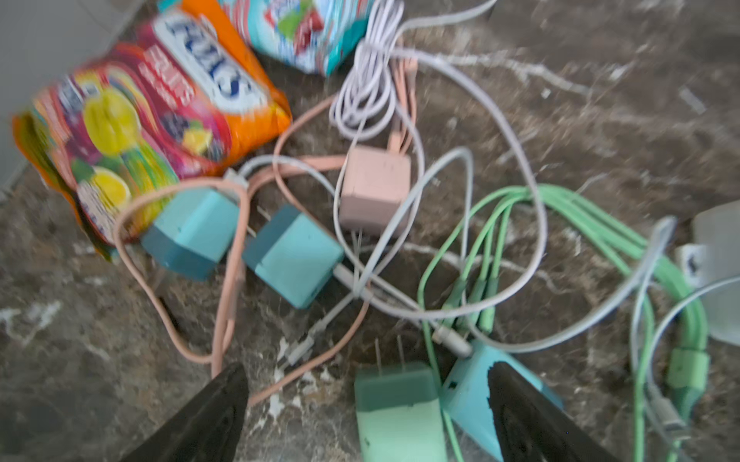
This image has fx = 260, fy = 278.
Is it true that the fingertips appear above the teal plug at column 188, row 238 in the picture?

No.

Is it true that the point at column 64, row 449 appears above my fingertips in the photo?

No.

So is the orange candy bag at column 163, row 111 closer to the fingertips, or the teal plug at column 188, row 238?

Looks like the teal plug.

